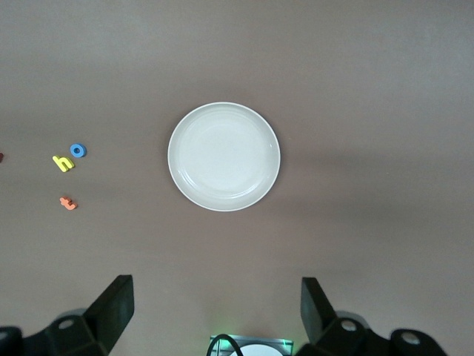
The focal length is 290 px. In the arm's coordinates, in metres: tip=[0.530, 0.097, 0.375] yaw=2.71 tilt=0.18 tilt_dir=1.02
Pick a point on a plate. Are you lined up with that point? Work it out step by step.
Plate: at (223, 148)
Spot straight below the gripper: (234, 151)
Gap right in the picture ≈ -0.021 m
Gap up in the picture ≈ 0.005 m
Picture right, in the arm's axes = (cos(yaw), sin(yaw)) = (cos(2.71), sin(2.71)) = (-0.908, 0.418)
Picture up, in the arm's axes = (-sin(yaw), cos(yaw)) = (-0.418, -0.908)
Move = gap right * picture right + gap up * picture up = -0.021 * (-0.908, 0.418) + 0.005 * (-0.418, -0.908) = (0.017, -0.013) m
Goal = tip + move = (0.530, 0.097) + (0.017, -0.013) = (0.547, 0.084) m
Distance to move = sqrt(0.017^2 + (-0.013)^2) = 0.021 m
Lined up (within 0.02 m)? 0.021 >= 0.02, so no
